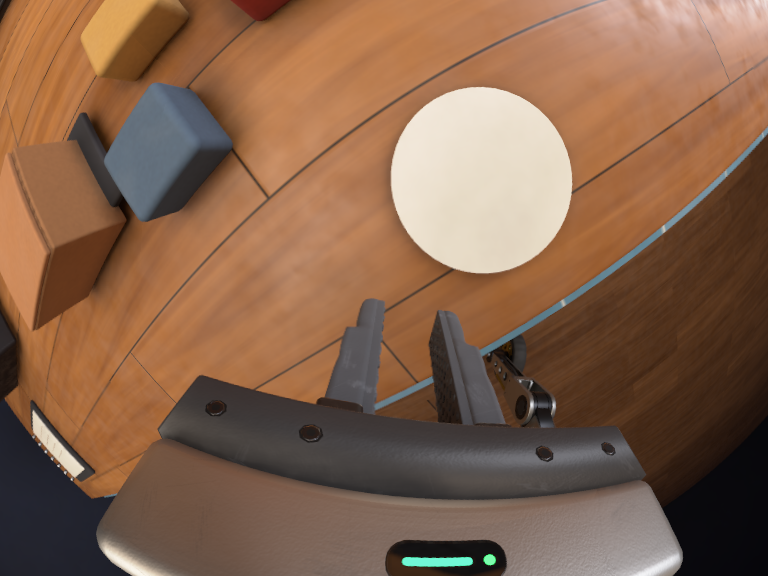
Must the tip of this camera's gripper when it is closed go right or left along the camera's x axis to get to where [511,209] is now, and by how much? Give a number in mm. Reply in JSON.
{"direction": "right", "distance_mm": 89}

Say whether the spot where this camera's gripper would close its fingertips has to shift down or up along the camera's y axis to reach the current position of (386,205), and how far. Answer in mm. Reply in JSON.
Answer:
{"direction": "up", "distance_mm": 82}

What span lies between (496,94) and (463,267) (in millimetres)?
142

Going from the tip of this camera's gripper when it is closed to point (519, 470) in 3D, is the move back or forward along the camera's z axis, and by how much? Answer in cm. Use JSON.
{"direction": "back", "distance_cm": 10.0}

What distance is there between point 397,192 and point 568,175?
142 mm

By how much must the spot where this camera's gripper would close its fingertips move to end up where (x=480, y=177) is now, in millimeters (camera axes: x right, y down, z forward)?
(62, -101, 68)

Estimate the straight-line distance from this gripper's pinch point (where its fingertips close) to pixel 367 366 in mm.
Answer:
57

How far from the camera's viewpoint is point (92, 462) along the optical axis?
1.779 ft

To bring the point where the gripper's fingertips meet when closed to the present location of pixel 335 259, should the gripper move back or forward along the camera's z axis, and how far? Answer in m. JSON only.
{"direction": "forward", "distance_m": 0.108}

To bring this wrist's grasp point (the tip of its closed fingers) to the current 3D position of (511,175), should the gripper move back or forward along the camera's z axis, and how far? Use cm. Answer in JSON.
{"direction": "forward", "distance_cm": 6.5}

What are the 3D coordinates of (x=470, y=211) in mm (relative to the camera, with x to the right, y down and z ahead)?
(67, -59, 230)

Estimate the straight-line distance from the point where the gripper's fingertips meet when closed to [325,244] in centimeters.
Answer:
13.1

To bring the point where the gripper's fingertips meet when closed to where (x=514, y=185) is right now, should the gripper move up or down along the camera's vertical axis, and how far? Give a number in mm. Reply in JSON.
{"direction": "up", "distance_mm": 97}

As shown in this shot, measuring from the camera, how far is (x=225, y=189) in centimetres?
23.9

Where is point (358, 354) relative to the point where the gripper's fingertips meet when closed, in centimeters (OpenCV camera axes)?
(-2.0, 0.5, -4.8)

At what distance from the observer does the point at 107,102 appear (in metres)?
0.20

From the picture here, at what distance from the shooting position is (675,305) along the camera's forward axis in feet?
3.71

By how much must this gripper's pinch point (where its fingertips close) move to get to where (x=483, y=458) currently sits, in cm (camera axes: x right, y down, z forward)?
(0.9, 1.8, -9.7)

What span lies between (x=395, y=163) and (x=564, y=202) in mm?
142

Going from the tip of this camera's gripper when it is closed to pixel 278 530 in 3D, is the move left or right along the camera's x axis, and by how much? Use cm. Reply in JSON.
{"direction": "left", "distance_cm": 2.7}
